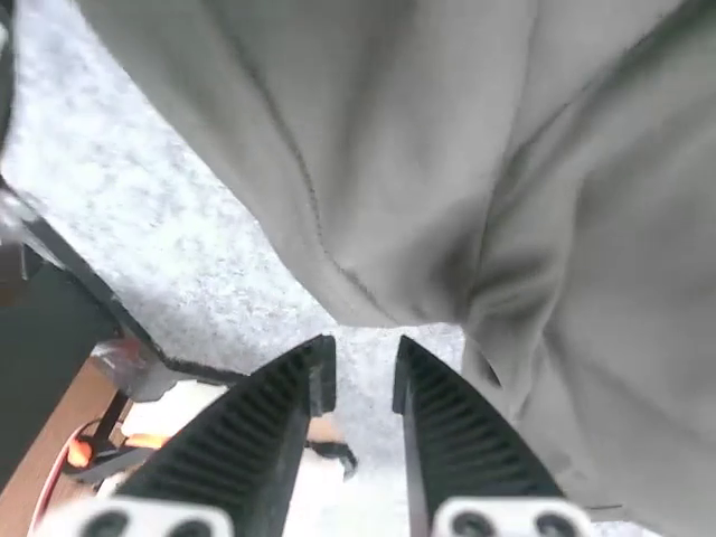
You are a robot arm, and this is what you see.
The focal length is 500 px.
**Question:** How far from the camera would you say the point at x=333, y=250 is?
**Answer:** 155 mm

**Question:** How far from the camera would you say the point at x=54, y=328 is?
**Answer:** 181 mm

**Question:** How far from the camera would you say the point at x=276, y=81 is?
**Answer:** 130 mm

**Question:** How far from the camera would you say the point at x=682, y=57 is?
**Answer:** 114 mm

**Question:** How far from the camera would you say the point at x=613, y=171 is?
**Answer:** 137 mm

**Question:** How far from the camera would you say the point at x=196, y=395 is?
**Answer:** 225 mm

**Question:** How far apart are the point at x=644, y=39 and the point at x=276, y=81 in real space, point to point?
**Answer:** 87 mm

